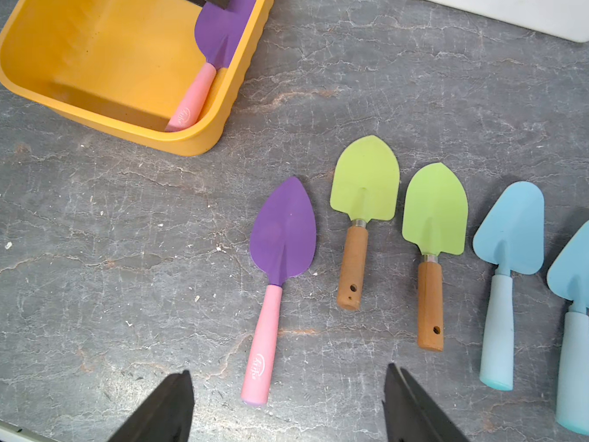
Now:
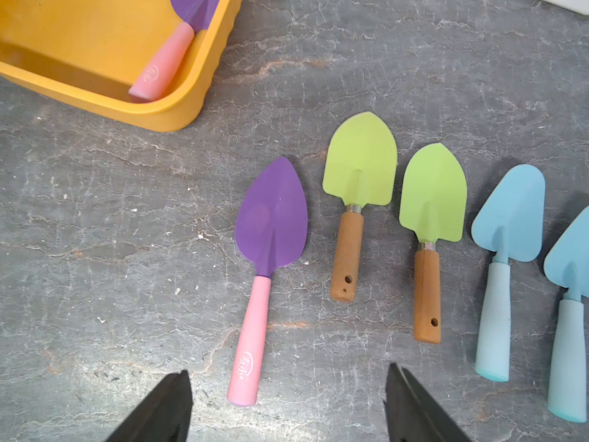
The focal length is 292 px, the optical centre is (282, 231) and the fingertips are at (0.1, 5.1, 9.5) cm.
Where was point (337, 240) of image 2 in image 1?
[344, 252]
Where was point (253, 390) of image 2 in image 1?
[264, 391]
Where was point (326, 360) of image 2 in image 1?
[334, 367]
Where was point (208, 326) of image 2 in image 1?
[224, 331]
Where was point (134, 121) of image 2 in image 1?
[164, 147]
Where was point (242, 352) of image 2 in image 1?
[255, 354]
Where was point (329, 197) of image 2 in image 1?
[336, 213]
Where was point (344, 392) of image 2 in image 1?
[351, 398]
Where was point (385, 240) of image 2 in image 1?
[390, 253]
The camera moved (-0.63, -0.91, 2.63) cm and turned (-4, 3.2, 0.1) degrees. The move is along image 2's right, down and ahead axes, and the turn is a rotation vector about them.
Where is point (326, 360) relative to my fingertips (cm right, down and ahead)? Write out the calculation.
Match in image 1: (334, 367)
Lens distortion: small, but non-square pixels can throw off triangulation
Estimated depth ≈ 28.6 cm
Right of the camera ≈ 4.3 cm
Down from the camera ≈ 11.8 cm
Offset = (right, down, depth) − fingertips = (4.3, 11.8, 28.6) − (0.1, 5.1, 9.5) = (4.2, 6.7, 19.1) cm
Would closing now pinch that exact spot? no
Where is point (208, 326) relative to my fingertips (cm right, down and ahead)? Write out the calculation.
Match in image 1: (224, 331)
Lens distortion: small
Without the rotation = (224, 331) rotated by (4, -3.2, -0.1) degrees = (208, 310)
Disparity in y = 310 − 326 = -16 px
Pixels from centre = 310 − 231 = 79 px
Depth = (focal length × move down − pixels from centre × move ahead) ÷ disparity = (292 × (-0.91) − 79 × 2.63) ÷ (-16) = (-265.72 − 207.77) ÷ (-16) = -473.49 ÷ (-16) = 29.6 cm
Right of the camera ≈ -7.6 cm
Down from the camera ≈ 9.0 cm
Offset = (right, down, depth) − fingertips = (-7.6, 9.0, 29.6) − (0.1, 5.1, 9.5) = (-7.7, 3.9, 20.1) cm
Would closing now pinch that exact spot? no
